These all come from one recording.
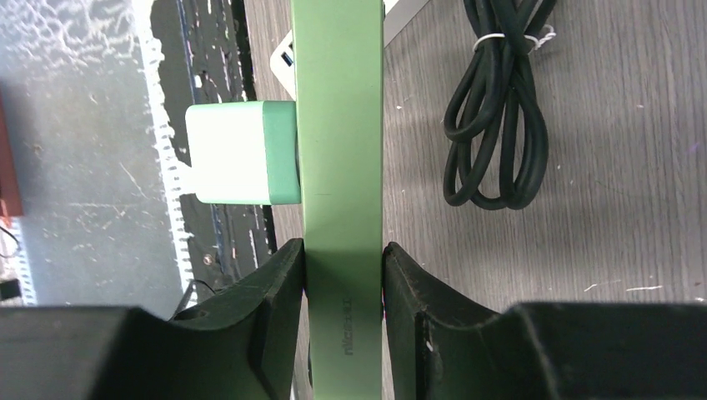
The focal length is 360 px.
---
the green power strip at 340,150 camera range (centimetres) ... 12
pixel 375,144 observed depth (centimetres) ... 12
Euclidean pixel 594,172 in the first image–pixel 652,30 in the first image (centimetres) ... 8
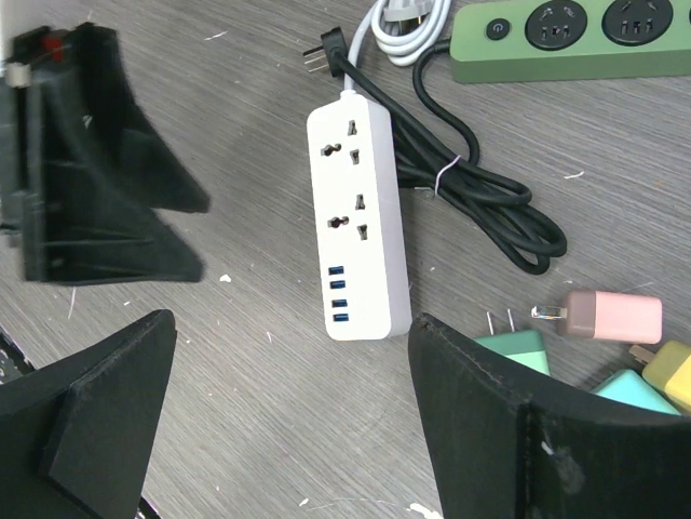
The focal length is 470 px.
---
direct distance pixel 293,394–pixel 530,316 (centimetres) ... 18
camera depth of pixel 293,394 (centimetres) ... 35
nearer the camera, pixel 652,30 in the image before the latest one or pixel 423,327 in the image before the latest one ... pixel 423,327 in the image before the latest one
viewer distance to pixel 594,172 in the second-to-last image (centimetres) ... 21
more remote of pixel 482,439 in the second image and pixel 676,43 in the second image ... pixel 676,43 in the second image
